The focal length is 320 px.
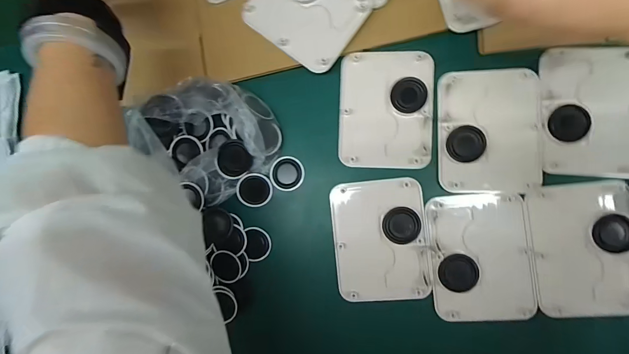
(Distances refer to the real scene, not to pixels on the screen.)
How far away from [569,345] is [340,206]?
26.0cm

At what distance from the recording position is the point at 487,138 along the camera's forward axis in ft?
1.060

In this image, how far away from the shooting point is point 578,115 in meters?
0.309

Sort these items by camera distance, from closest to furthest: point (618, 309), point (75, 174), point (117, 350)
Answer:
1. point (117, 350)
2. point (75, 174)
3. point (618, 309)

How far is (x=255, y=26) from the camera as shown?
0.358 m

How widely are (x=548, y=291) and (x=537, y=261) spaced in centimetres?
3.1

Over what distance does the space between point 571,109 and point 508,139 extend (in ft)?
0.209

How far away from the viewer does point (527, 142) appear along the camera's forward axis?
31.8cm

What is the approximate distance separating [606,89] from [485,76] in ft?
0.375

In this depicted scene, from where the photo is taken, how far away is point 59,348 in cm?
16.0

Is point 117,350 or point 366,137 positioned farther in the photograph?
point 366,137

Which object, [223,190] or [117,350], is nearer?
[117,350]

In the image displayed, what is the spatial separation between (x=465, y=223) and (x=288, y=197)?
19.0 centimetres

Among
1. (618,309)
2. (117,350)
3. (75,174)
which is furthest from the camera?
(618,309)

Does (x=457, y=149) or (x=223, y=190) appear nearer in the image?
(x=457, y=149)

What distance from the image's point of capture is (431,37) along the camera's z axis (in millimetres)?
342

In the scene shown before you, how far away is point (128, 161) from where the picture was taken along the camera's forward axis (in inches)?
8.93

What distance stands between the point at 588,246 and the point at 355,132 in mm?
253

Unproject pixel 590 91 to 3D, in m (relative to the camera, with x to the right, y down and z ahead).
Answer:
(0.277, -0.085, 0.315)

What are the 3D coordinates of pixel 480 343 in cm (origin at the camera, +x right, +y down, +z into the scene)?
(17.7, 17.7, 33.5)

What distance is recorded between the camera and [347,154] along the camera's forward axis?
34.8cm

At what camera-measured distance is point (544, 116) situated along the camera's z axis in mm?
314

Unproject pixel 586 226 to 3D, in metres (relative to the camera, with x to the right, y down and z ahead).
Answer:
(0.265, 0.048, 0.306)
